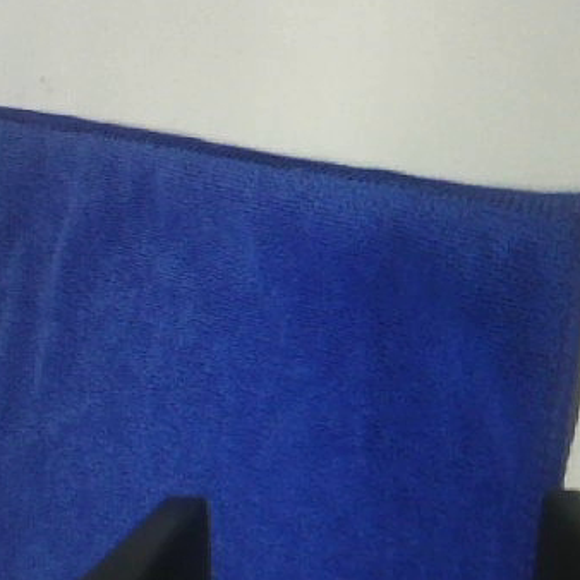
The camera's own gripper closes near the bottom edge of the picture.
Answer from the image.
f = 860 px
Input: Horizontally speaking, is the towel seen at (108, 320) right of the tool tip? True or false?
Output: False.
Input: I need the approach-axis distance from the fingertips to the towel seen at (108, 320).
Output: About 17.4 cm.
